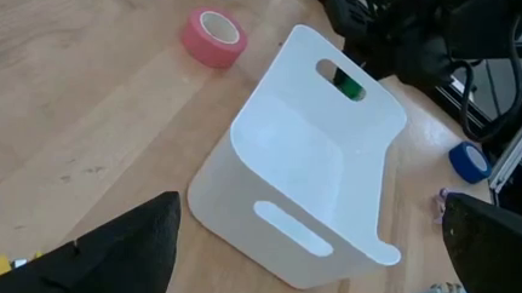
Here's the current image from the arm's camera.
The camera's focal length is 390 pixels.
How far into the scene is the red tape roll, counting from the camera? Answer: roughly 0.367 meters
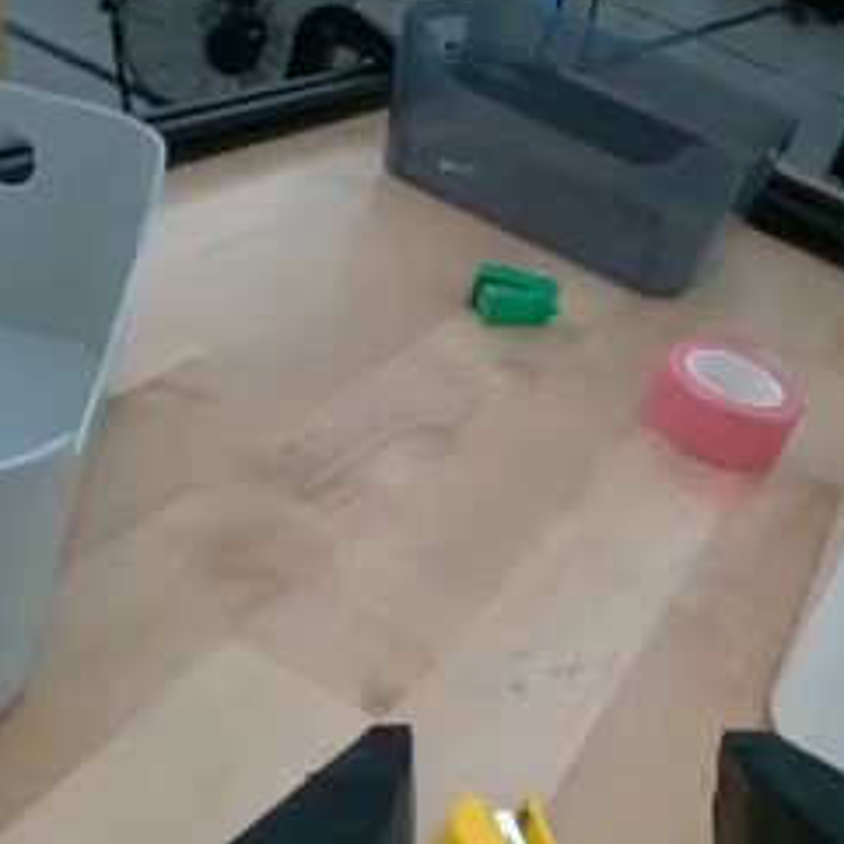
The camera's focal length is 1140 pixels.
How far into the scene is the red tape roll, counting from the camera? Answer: roughly 0.447 meters
